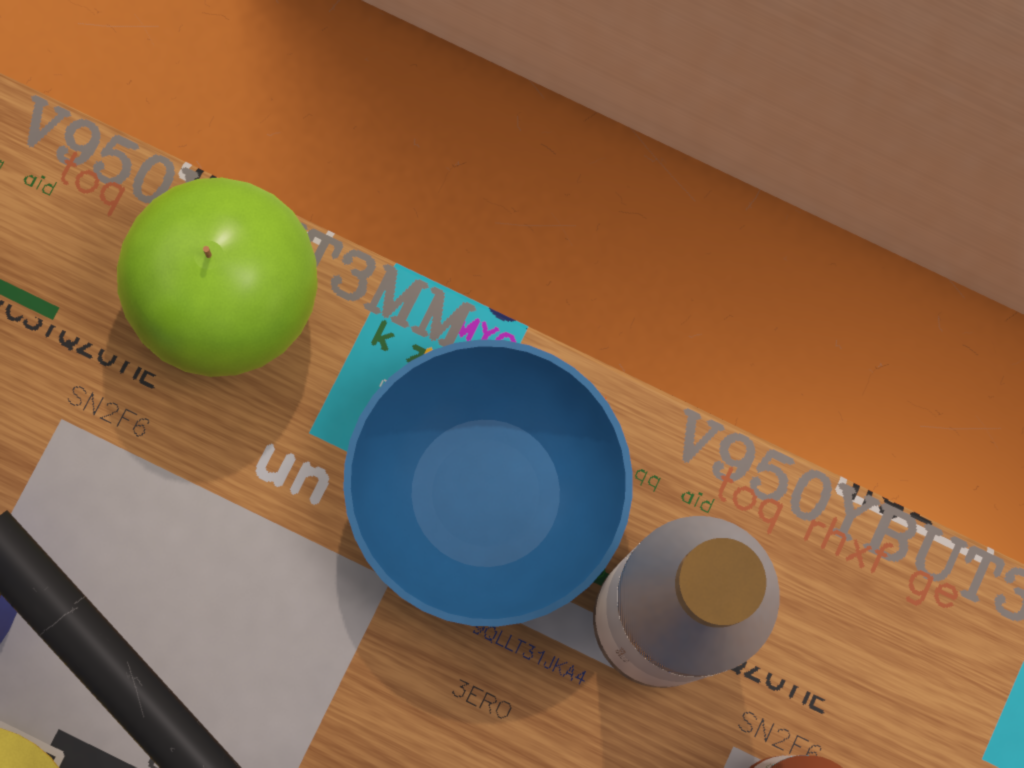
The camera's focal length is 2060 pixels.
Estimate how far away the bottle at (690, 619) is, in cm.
74.8
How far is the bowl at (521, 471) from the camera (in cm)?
85.4
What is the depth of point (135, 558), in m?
0.885
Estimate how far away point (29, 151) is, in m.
0.916
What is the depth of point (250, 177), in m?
1.615
